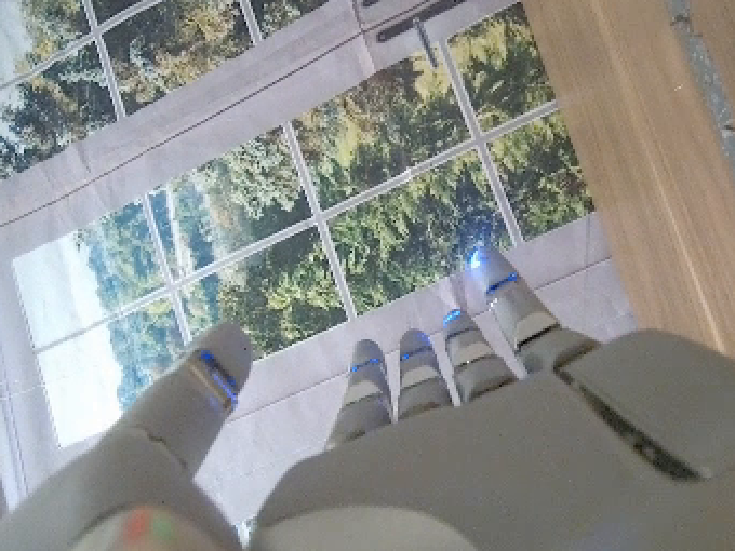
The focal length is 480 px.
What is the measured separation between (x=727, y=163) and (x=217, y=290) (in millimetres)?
499

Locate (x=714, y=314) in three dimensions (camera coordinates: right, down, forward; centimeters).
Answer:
(23.1, 2.4, 30.4)

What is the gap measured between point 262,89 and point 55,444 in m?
0.464

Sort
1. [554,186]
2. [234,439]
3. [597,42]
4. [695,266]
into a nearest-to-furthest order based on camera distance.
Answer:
[695,266]
[597,42]
[554,186]
[234,439]

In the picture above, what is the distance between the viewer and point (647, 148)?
0.328 metres

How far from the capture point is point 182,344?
58.2 centimetres

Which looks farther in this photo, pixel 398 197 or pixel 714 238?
pixel 398 197

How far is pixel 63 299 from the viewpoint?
2.056 ft

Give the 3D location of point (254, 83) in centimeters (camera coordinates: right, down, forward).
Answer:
(-13.2, -20.8, 59.7)

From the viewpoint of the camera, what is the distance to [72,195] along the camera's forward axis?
0.641m

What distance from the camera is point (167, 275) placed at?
1.957ft

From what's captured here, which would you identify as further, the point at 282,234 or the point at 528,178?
the point at 282,234

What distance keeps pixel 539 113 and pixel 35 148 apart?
62.6 cm

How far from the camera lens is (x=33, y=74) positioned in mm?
678

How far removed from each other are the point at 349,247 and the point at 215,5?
0.328 meters

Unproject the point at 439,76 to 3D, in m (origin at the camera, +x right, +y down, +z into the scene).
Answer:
(0.082, -0.201, 0.542)

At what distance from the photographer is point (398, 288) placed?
1.736 ft

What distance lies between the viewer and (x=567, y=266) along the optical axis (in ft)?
1.605

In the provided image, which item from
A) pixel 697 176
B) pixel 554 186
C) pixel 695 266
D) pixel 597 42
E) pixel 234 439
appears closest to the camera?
pixel 697 176

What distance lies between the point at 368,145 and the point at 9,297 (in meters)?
0.488

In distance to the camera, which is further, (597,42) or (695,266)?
(597,42)

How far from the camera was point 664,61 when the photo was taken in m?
0.275

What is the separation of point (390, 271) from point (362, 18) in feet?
0.884
